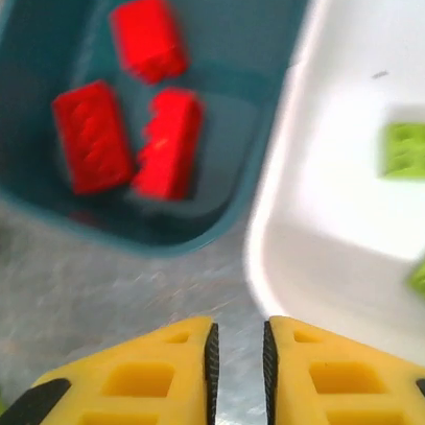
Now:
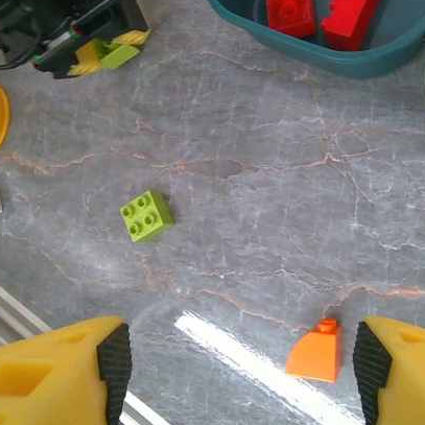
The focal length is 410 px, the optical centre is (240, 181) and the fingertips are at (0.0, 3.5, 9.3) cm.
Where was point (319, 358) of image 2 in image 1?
out of view
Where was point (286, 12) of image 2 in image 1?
[92, 165]
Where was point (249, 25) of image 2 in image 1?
[43, 215]
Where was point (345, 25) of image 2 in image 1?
[158, 186]
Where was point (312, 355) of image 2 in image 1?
out of view
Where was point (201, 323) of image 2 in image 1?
out of view
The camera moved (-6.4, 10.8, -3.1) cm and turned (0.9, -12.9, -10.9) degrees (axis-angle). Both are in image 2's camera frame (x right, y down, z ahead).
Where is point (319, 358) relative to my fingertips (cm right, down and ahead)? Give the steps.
In image 1: out of view, so can't triangulate
Estimated depth ≈ 25.4 cm
Right of the camera ≈ 5.0 cm
Down from the camera ≈ 11.1 cm
From the fingertips = (right, down, depth) − fingertips = (5.0, 11.1, 25.4) − (0.0, 3.5, 9.3) = (5.0, 7.6, 16.1) cm
Between the fingers? no
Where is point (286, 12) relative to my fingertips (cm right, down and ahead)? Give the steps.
In image 1: (92, 165)
Lens distortion: small
With the camera's turn undone = (92, 165) rotated by (-0.9, 12.9, 10.9) degrees = (194, 154)
Parallax in y = 154 − 12 = 142 px
Pixels from centre = 154 − 181 = -27 px
Depth = (focal length × move down − pixels from centre × move ahead) / parallax = (410 × 10.8 − (-27) × (-3.1)) / 142 = (4428 − 83.7) / 142 = 4344.3 / 142 = 30.6 cm
Right of the camera = (x − centre x) × depth / focal length = (286 − 240) × 30.6 / 410 = 3.4 cm
Down from the camera = (y − centre y) × depth / focal length = (12 − 181) × 30.6 / 410 = -12.6 cm
From the fingertips = (right, down, depth) − fingertips = (3.4, -12.6, 30.6) − (0.0, 3.5, 9.3) = (3.4, -16.1, 21.3) cm
Between the fingers? no
